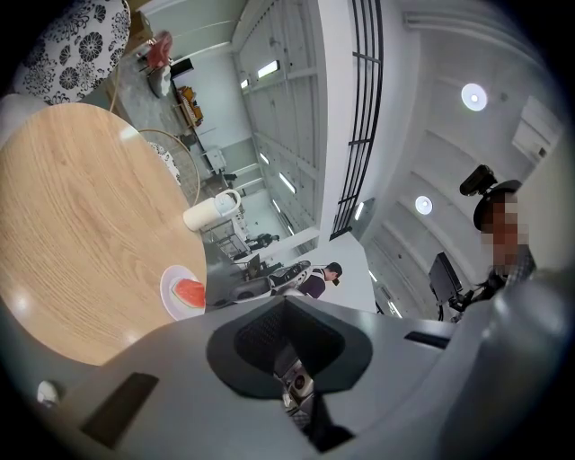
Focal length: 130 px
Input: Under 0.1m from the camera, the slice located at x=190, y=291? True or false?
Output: false
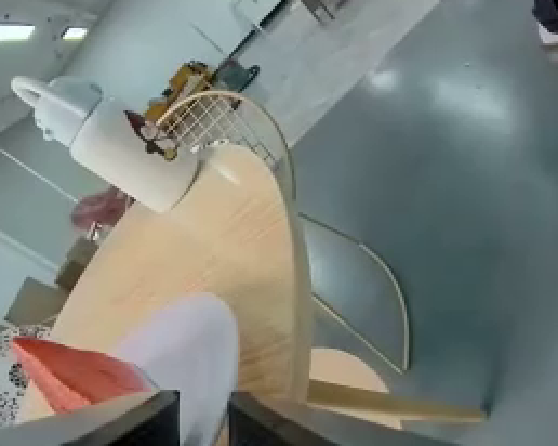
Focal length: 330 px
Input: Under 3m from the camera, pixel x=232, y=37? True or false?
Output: false
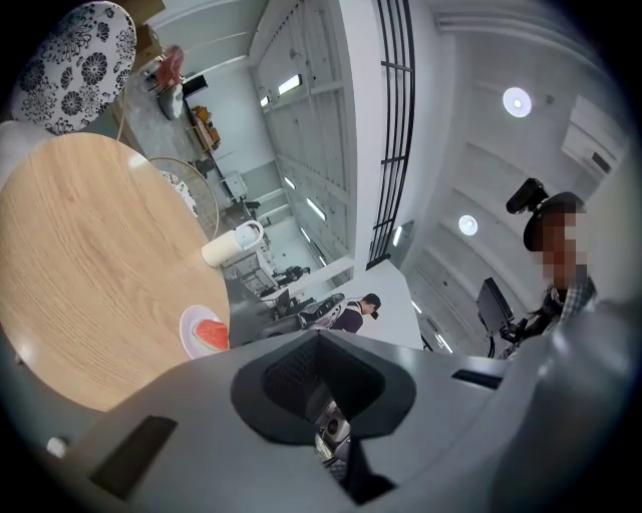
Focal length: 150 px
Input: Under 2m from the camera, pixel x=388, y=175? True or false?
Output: false
